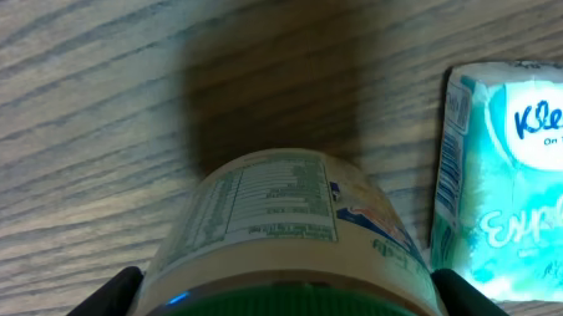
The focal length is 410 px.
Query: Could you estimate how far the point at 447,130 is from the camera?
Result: It's roughly 12 centimetres from the lens.
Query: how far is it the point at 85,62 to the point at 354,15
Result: approx 8 centimetres
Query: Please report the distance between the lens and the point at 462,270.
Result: Depth: 12 centimetres.
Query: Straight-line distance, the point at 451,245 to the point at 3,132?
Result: About 15 centimetres, straight-line.
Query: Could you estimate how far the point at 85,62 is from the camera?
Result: 12 centimetres from the camera.
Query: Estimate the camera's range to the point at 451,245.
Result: About 13 centimetres.
